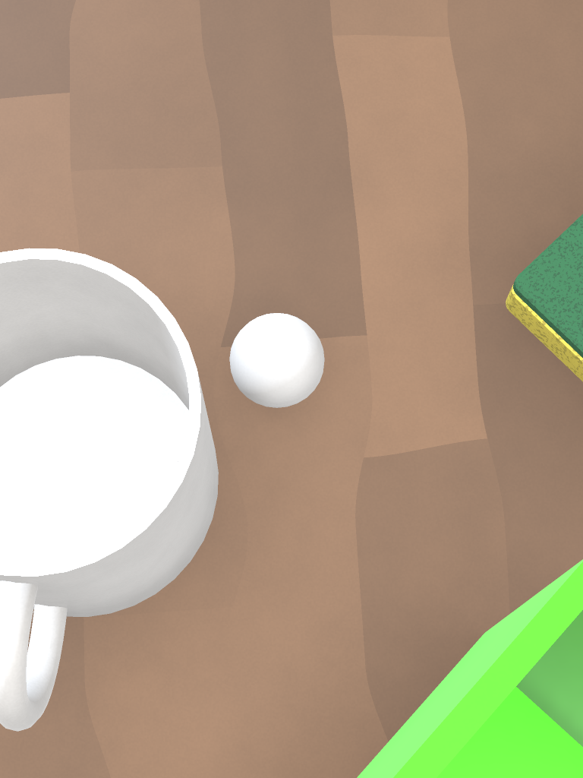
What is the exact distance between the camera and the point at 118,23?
0.526 m

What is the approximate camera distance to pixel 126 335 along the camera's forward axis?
0.457 m

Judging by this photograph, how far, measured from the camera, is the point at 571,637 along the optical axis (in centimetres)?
35.2

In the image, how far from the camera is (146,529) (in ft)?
1.260

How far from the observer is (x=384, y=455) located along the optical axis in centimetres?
48.9

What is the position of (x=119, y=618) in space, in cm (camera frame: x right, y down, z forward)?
(-5.4, 7.2, 47.6)

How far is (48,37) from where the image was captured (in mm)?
525

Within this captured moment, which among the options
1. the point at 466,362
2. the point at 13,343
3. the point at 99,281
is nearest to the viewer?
the point at 99,281

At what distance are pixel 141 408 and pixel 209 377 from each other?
2.4 centimetres

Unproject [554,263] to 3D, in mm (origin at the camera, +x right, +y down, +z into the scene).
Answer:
(83, -40, 480)

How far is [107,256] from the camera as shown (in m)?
0.505

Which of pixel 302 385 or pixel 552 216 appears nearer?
pixel 302 385

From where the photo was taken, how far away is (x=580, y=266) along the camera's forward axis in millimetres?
479

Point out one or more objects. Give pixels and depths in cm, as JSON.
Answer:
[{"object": "mug", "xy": [89, 458], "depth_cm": 48.4}]

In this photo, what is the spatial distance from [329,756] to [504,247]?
0.175 m

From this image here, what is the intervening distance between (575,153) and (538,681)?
18.4 centimetres

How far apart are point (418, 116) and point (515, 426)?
11.2cm

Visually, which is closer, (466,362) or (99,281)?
(99,281)
